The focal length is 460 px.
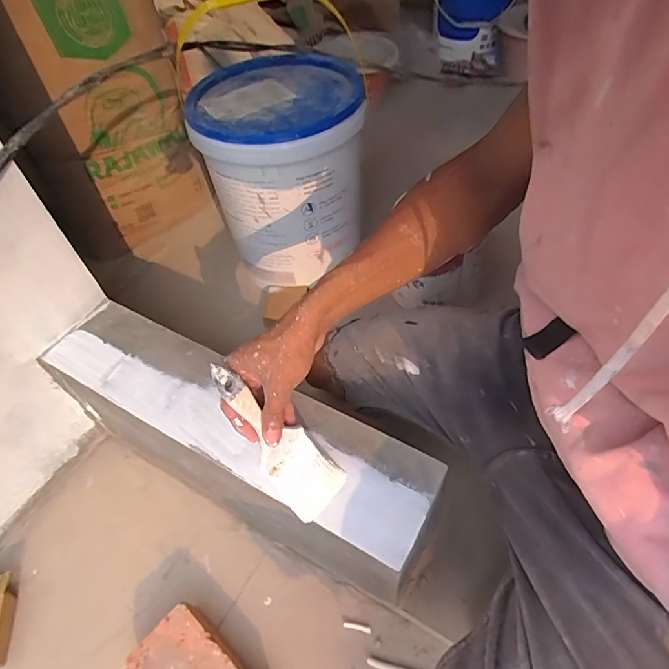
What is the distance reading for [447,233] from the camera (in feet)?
1.525

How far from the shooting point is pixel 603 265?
0.295 metres

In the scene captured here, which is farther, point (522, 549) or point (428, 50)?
point (428, 50)

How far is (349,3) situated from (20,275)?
1423 millimetres

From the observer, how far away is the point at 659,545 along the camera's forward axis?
30.6cm

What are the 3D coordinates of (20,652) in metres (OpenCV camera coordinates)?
(-0.444, 0.449, 0.647)

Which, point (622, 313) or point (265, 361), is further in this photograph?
point (265, 361)

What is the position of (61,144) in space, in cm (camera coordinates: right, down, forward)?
(-52.7, -36.6, 88.3)

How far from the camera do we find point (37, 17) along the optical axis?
0.727 m

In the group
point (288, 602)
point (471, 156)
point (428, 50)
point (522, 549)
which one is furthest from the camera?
point (428, 50)

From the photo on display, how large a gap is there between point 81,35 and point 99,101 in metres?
0.109

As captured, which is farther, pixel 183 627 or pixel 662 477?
pixel 183 627

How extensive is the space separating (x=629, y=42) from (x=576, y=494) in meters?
0.342

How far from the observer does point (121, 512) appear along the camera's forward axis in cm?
77.2

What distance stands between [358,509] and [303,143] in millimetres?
537

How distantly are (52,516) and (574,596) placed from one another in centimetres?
78.1

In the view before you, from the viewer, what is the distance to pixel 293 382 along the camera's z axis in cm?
45.4

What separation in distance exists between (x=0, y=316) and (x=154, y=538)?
40.5 cm

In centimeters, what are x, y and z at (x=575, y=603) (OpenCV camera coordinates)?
(18.5, 20.7, 35.3)

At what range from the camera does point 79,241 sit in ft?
3.208

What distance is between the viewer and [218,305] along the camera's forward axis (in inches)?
43.05

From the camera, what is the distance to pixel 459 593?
61.7 cm

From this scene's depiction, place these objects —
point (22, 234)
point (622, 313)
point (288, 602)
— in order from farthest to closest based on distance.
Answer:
point (288, 602) > point (22, 234) > point (622, 313)
